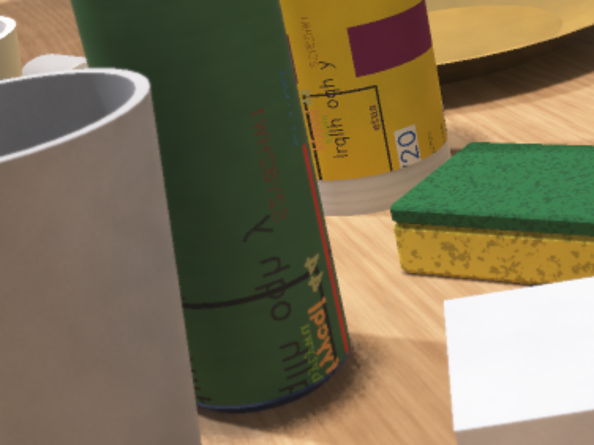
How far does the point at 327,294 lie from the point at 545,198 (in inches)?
3.28

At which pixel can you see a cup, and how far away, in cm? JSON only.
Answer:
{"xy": [37, 308], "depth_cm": 26.0}

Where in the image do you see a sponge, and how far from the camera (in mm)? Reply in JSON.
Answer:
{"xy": [556, 212], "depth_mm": 379}

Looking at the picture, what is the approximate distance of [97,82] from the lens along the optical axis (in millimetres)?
300

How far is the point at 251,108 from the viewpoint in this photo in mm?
325

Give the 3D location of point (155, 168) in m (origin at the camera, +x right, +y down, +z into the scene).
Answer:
(-0.030, -0.012, 0.277)

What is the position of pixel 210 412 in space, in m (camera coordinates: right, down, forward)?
(-0.024, 0.054, 0.362)

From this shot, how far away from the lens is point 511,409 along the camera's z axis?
230mm

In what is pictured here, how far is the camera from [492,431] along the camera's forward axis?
0.744 feet

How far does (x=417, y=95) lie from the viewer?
1.538ft

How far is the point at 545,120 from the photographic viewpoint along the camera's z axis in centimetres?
53.5

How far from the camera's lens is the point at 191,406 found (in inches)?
11.82

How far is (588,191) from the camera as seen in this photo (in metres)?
0.389
